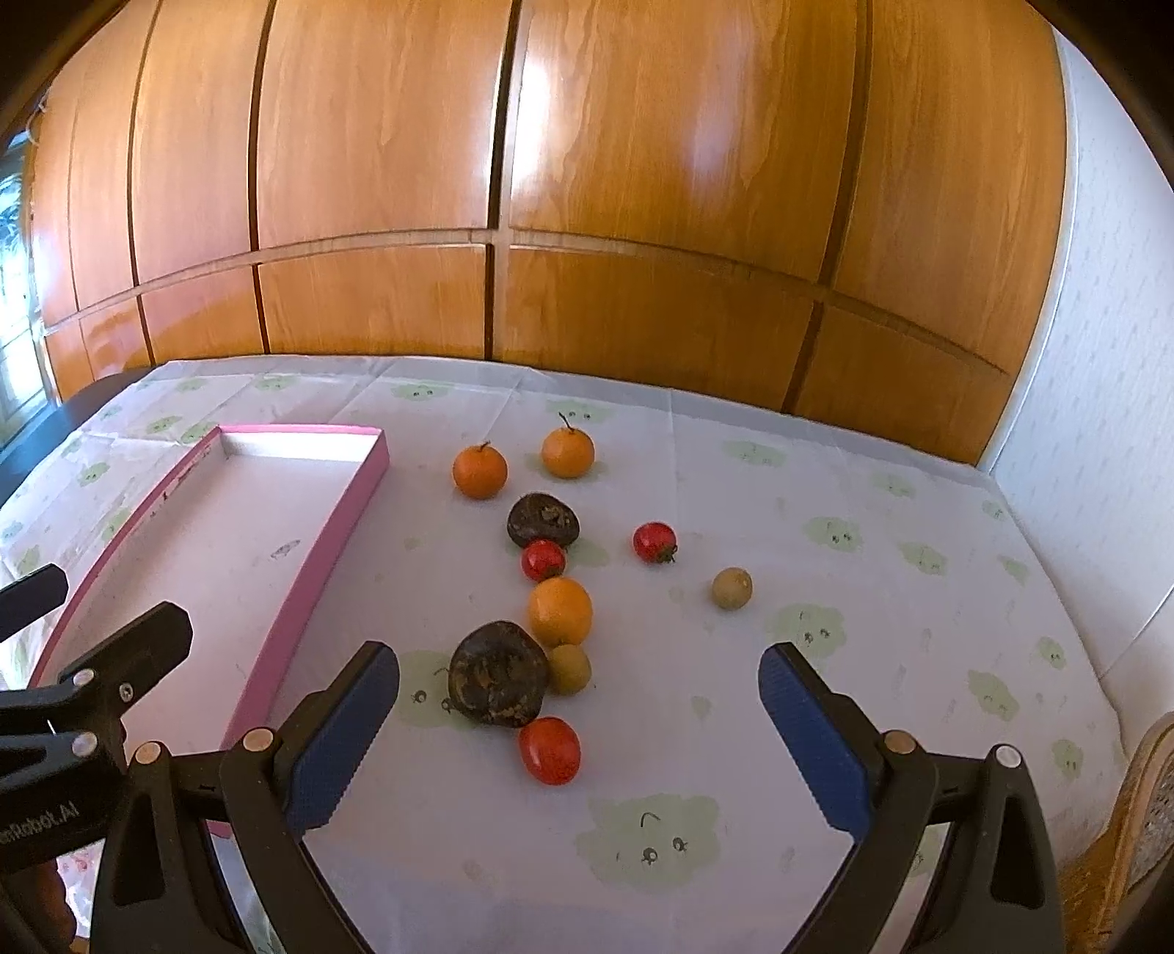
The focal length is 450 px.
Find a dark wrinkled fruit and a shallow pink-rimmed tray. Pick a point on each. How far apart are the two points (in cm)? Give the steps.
Dark wrinkled fruit: pixel (544, 519), depth ≈ 28.6 cm
Shallow pink-rimmed tray: pixel (345, 514), depth ≈ 26.8 cm
Offset across the image ≈ 13.0 cm
Depth offset = 28.6 − 26.8 = 1.8 cm
Straight-line distance = √(offset across the image² + depth offset²) = √(13.0² + 1.8²) = 13.1 cm
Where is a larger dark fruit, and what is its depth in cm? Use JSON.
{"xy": [500, 683], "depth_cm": 19.2}
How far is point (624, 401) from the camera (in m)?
0.47
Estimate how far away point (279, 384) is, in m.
0.44
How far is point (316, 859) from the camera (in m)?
0.13
